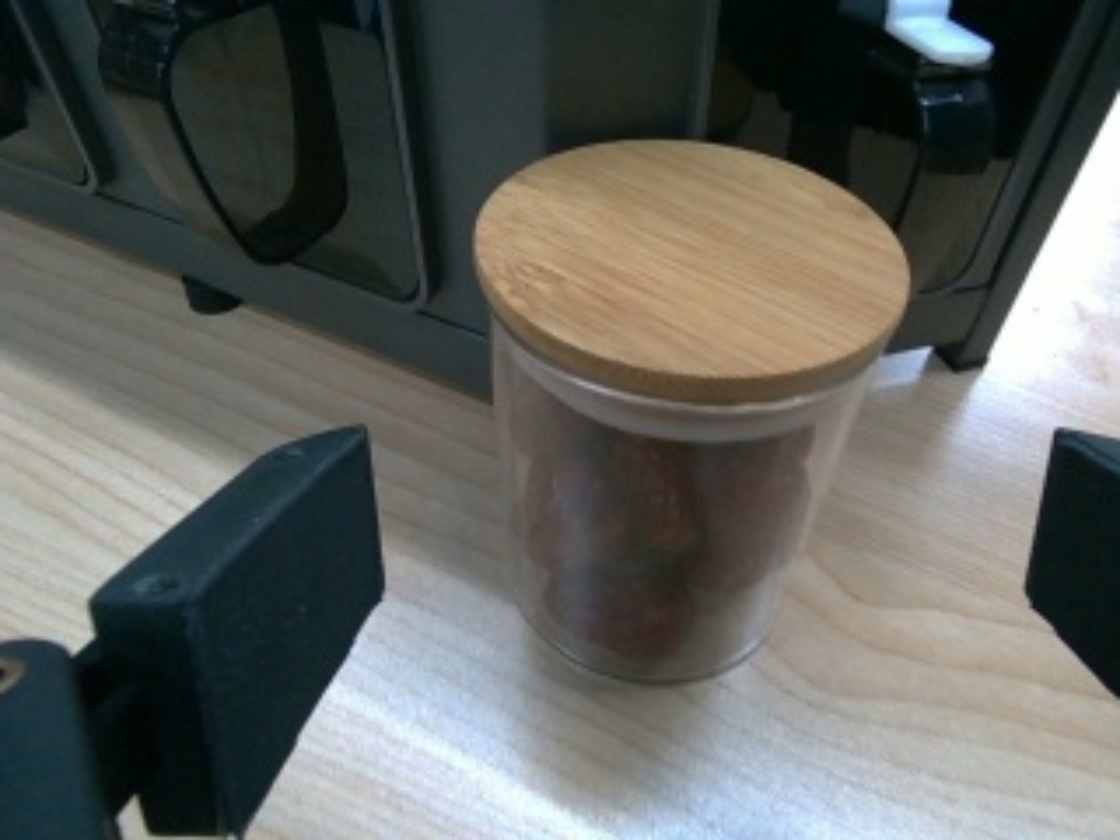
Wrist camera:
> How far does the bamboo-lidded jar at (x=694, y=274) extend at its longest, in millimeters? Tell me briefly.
Judging from the image, the bamboo-lidded jar at (x=694, y=274) is about 81 millimeters long.
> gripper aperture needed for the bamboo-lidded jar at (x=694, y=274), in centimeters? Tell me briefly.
The breadth of the bamboo-lidded jar at (x=694, y=274) is about 5 centimeters.
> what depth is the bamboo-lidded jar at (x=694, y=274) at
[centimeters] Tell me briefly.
The bamboo-lidded jar at (x=694, y=274) sits 9 centimeters from the camera.
